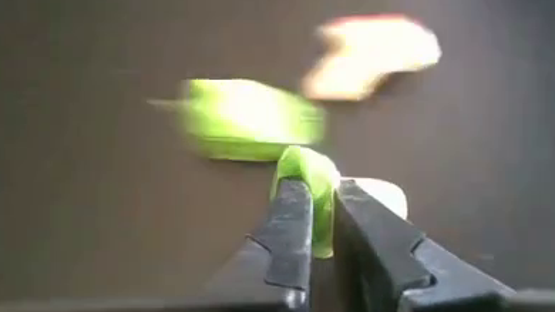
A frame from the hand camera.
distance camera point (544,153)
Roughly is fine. Around 7 inches
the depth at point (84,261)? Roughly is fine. Around 7 inches
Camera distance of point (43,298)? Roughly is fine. Around 7 inches
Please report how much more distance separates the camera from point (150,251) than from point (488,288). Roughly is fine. Around 4 inches
